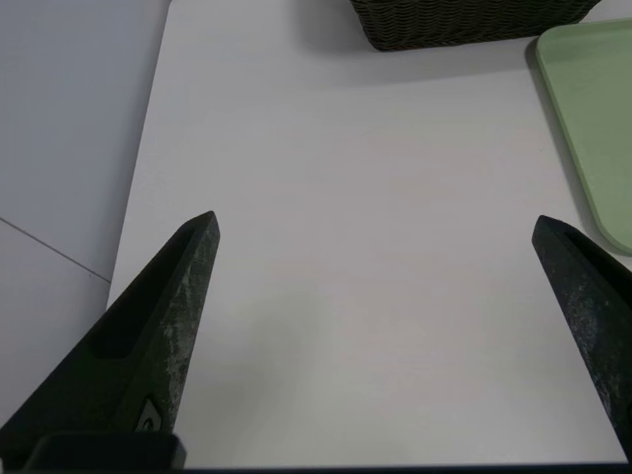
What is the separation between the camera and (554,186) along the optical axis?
0.36 meters

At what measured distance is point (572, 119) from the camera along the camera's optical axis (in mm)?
387

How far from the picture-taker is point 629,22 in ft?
1.38

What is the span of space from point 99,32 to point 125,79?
0.05 meters

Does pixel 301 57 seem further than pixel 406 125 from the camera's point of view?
Yes

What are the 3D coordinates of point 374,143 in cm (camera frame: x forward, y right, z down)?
(41.6, 5.8, -9.2)

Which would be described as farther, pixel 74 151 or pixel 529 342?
pixel 74 151

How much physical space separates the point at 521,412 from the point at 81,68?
469 millimetres

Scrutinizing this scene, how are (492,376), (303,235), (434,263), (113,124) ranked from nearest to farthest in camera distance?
(492,376) < (434,263) < (303,235) < (113,124)

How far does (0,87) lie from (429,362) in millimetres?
368

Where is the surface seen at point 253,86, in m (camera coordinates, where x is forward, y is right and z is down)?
(0.477, -0.069, -0.167)

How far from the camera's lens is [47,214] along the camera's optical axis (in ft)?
1.14

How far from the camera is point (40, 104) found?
13.81 inches

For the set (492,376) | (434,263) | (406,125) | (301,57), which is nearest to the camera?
(492,376)

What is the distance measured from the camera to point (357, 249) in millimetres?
368

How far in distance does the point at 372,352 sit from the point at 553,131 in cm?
27.2

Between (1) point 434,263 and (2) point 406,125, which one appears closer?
(1) point 434,263

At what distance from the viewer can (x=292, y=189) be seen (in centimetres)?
40.6

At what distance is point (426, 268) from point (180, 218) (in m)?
0.23

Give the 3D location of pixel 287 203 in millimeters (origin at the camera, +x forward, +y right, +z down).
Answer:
(400, -26, -31)

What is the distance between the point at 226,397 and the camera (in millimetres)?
330

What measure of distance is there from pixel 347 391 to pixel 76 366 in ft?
0.88

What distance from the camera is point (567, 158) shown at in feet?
1.23
